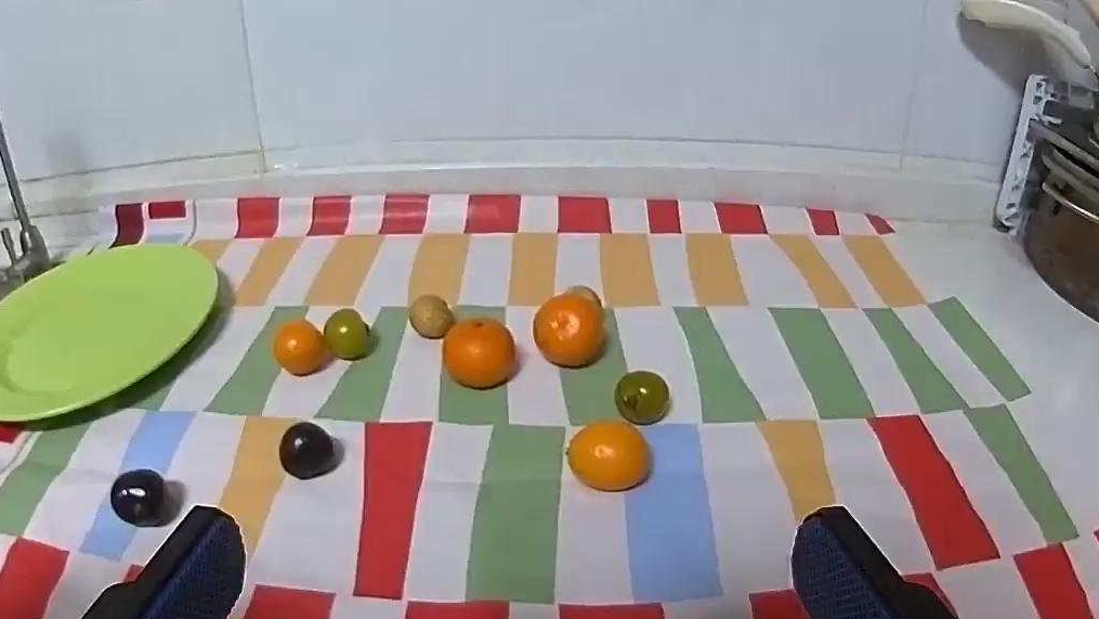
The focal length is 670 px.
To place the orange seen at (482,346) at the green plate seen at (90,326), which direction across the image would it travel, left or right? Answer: left
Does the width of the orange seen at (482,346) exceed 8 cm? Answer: no
